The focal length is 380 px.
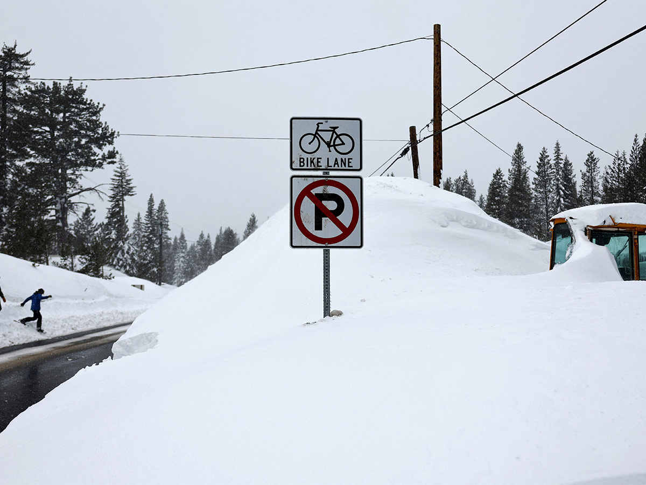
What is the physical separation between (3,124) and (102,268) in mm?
12882

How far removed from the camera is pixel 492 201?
54531 millimetres

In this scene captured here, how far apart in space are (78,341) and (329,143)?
1245 cm

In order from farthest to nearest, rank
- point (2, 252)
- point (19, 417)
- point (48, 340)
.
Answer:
1. point (2, 252)
2. point (48, 340)
3. point (19, 417)

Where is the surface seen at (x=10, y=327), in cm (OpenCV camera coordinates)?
(-1101, 299, 1353)

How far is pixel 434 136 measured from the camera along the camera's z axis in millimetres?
14852

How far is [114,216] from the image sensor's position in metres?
58.3

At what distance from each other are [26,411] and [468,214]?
12.0 metres

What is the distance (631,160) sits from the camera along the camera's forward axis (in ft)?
134

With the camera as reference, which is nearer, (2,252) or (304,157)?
(304,157)

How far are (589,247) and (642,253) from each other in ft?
7.99

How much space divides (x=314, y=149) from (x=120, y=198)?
63161 millimetres

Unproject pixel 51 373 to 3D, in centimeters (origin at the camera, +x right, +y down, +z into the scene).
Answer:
(-615, 297, 870)

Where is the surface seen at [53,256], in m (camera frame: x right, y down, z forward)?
(-27.24, 1.44, 38.75)

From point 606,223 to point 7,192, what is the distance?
34720mm

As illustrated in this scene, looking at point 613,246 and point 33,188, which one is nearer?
point 613,246

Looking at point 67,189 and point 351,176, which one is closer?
point 351,176

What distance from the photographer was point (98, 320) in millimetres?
18281

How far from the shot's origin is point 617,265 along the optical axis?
9.09 m

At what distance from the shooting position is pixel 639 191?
3528 cm

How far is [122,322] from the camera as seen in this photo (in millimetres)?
19047

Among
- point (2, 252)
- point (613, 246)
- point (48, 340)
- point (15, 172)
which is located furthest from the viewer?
point (15, 172)

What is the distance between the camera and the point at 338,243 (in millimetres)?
4961
